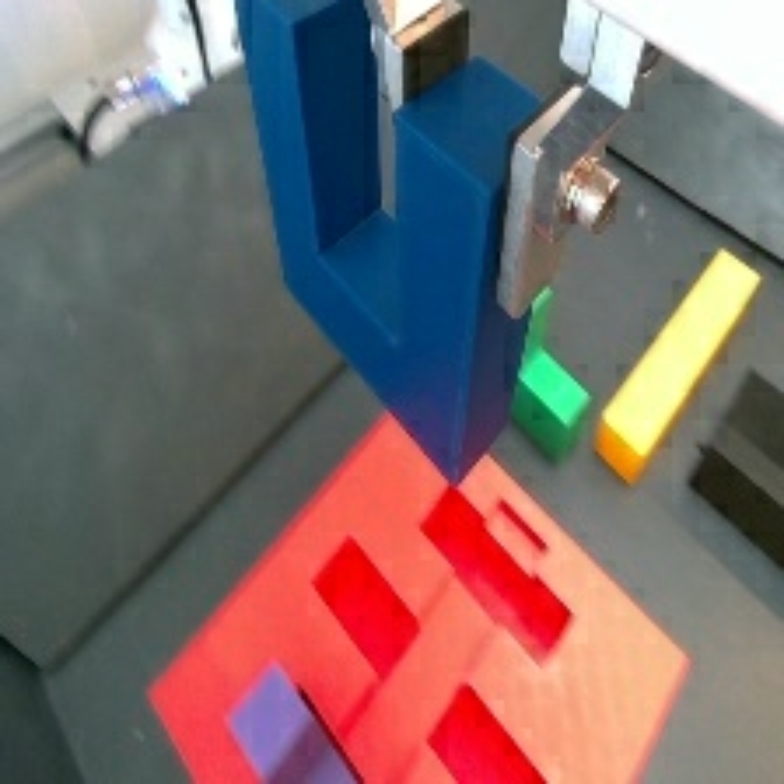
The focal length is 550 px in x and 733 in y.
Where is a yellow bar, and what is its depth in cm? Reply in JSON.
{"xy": [656, 393], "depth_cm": 44.0}
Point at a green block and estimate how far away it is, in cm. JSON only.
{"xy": [551, 407], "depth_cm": 42.7}
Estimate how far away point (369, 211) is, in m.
0.21
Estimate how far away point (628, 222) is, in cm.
58.9
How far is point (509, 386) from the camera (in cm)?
19.0
